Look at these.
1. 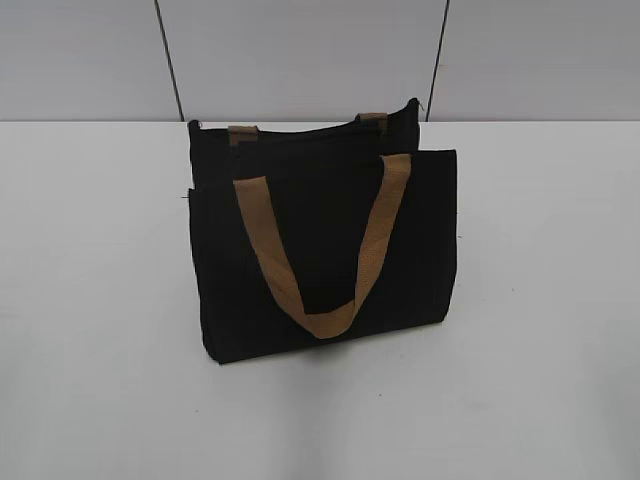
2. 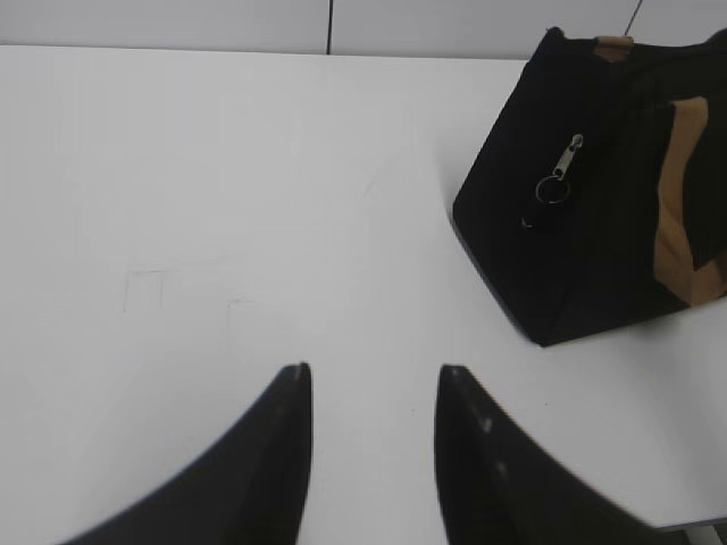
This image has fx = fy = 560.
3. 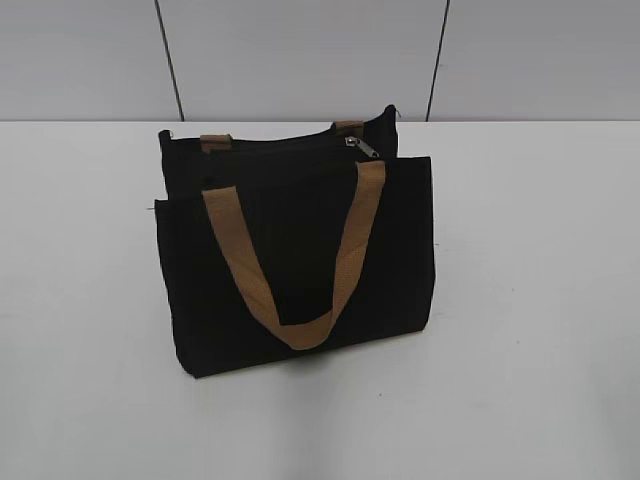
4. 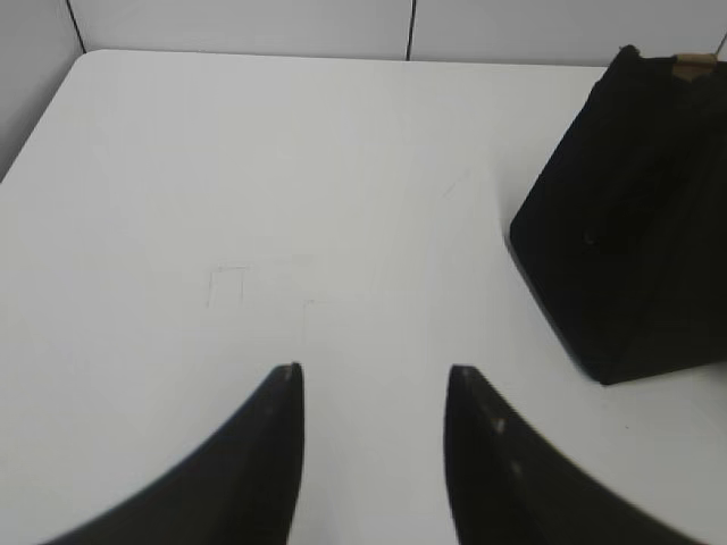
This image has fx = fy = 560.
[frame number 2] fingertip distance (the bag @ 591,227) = 28.6cm
